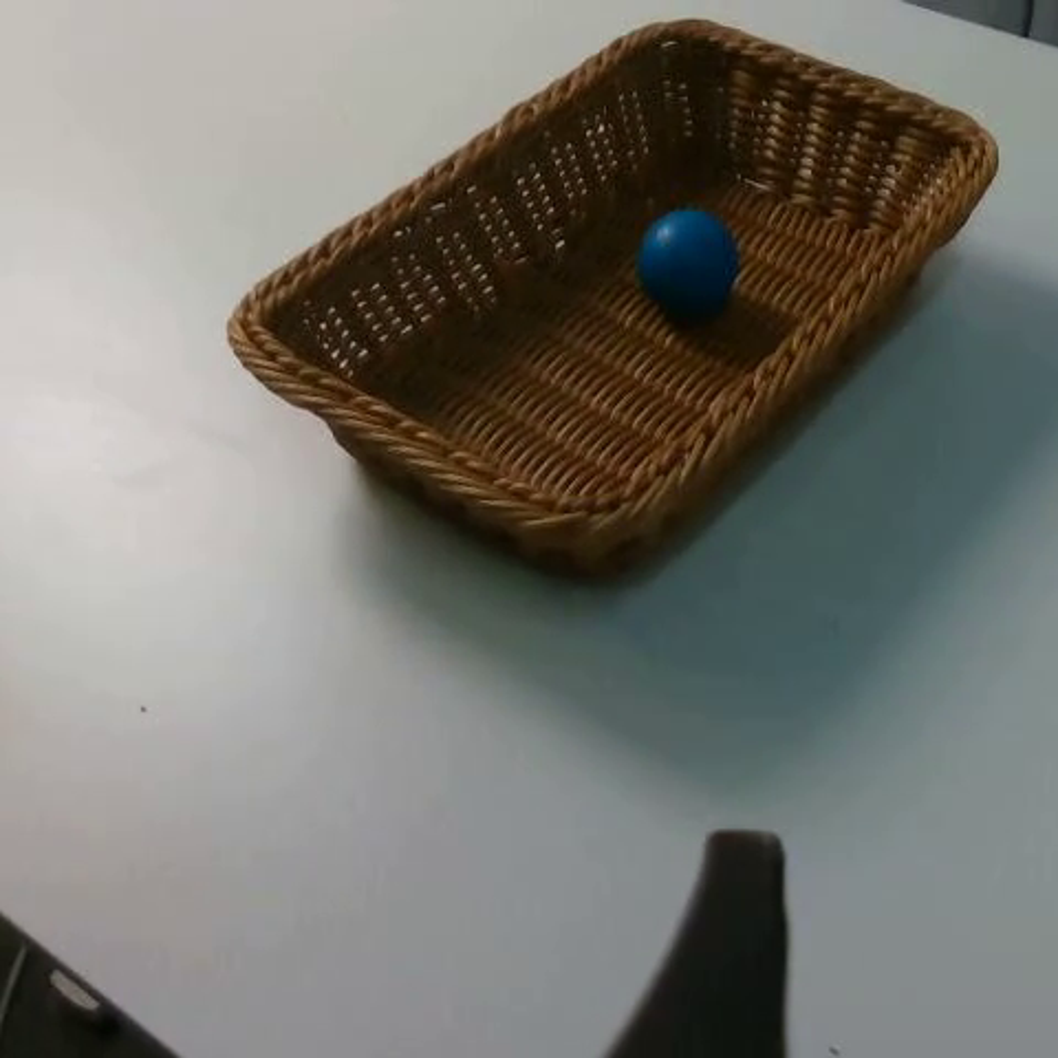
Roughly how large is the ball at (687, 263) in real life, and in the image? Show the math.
Physical size ≈ 4.7 cm
Edge pixels: (687, 210), (687, 322)
Apparent size = 322 - 210 = 112 px
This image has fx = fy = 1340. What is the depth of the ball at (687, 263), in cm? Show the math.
Distance from the camera = focal length × physical size / apparent size = 1340 × 4.7 / 112 = 56.2 cm
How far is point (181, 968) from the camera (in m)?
0.405
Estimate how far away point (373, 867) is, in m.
0.427
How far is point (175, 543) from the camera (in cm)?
51.8
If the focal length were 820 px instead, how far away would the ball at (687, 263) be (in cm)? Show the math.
Distance from the camera = focal length × physical size / apparent size = 820 × 4.7 / 112 = 34.4 cm
